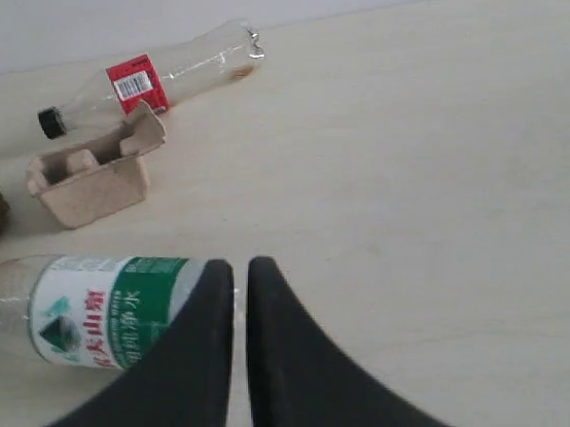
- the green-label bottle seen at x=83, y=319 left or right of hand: Left.
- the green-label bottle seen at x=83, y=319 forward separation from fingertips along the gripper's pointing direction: 13.2cm.
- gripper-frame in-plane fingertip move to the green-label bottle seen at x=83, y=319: Left: 8.5cm and down: 11.0cm.
